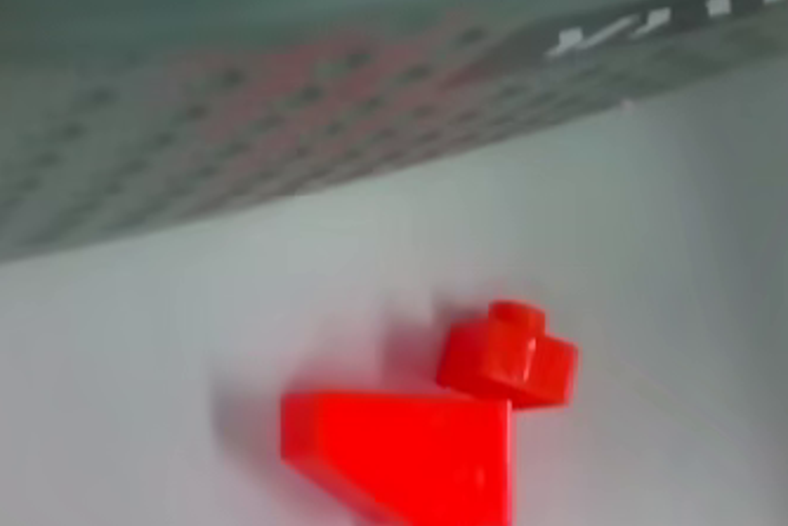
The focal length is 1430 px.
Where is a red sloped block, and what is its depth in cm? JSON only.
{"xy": [414, 463], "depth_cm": 20.6}
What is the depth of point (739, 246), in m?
0.24
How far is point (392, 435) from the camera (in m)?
0.21
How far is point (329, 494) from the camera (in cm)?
21.4
